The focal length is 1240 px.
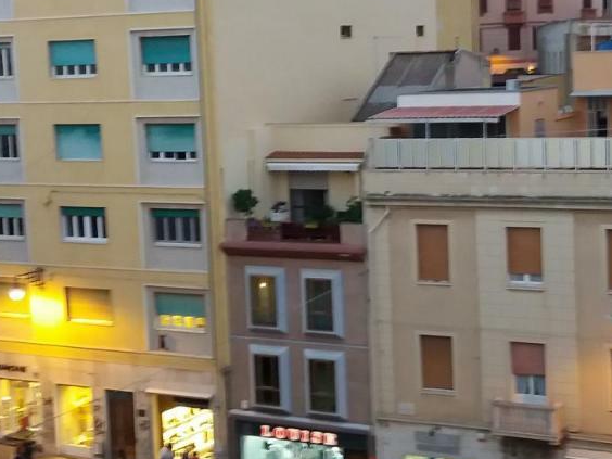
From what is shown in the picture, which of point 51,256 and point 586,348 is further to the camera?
point 51,256

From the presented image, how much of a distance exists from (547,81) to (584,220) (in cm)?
754

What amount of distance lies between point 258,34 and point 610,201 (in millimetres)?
10694

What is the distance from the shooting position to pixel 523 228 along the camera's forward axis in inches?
1048

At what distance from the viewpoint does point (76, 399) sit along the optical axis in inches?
1329

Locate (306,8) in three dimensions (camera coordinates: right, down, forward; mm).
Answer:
(16, -6017, 33444)

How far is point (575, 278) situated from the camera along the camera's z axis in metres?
26.0

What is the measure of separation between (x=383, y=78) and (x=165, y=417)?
10.8 meters

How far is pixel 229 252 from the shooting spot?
3023 centimetres

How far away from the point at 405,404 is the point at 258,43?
998 cm

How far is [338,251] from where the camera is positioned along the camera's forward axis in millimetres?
28596

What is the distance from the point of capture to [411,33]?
38165 millimetres

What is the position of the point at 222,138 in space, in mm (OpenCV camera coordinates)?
(-2038, -2245, 30423)

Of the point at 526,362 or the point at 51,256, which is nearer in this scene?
the point at 526,362

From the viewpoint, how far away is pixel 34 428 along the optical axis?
34463 mm

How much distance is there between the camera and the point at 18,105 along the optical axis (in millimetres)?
33554

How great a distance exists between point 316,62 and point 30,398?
12.2 metres

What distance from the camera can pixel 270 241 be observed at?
29.8 meters

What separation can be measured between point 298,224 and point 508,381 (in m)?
6.41

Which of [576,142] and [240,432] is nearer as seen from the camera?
[576,142]

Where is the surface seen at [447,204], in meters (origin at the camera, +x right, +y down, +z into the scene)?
(3.15, -0.56, 27.37)
